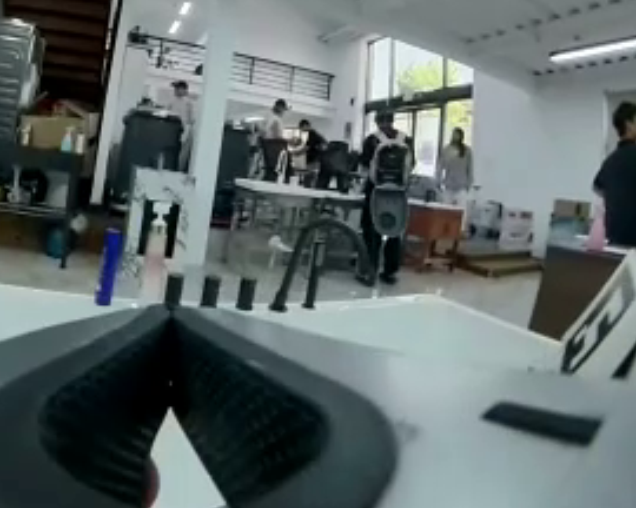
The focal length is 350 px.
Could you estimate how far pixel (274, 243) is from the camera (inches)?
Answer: ~139.6 in
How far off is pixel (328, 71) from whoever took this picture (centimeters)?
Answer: ~604.3 cm
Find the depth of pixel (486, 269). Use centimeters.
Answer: ~503.2 cm
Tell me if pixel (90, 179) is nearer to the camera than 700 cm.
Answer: yes
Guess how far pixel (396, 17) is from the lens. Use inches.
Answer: ~155.9 in
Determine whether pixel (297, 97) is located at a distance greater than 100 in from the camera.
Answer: yes
